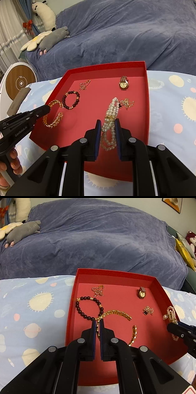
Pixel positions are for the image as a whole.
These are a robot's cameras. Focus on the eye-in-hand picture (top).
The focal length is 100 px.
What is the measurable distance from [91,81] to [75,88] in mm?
57

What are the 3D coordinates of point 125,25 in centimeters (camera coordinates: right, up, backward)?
(22.1, 62.0, -63.4)

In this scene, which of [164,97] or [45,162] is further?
[164,97]

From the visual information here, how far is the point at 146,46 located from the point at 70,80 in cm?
52.5

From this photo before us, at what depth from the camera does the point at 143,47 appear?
0.517 meters

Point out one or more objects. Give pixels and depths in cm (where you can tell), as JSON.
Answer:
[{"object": "pearl strand", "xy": [111, 114]}, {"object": "fine gold necklace", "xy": [127, 103]}, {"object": "watch", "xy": [123, 83], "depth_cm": 22.5}]

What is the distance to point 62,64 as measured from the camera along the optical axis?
2.797 ft

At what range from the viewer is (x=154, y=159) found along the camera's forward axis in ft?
0.190

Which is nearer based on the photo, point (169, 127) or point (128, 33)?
point (169, 127)

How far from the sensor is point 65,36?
3.334 ft

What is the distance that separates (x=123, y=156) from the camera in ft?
0.209

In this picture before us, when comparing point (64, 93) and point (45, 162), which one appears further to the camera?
point (64, 93)

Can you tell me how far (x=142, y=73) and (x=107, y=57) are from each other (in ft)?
1.636

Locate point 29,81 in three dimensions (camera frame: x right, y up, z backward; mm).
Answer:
(-864, 197, -977)

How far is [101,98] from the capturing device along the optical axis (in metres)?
0.239

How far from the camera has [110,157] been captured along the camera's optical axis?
14.6 centimetres

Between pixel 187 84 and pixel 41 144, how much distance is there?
403 mm

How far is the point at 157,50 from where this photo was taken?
0.489 m
